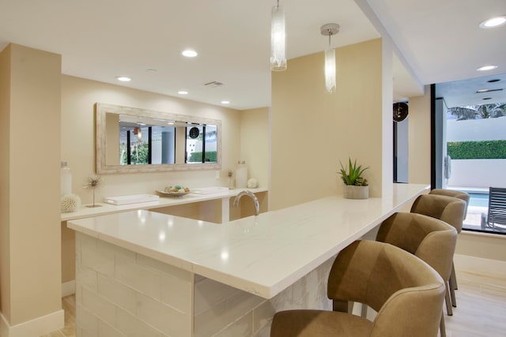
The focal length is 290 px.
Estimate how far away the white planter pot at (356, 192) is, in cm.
208.6
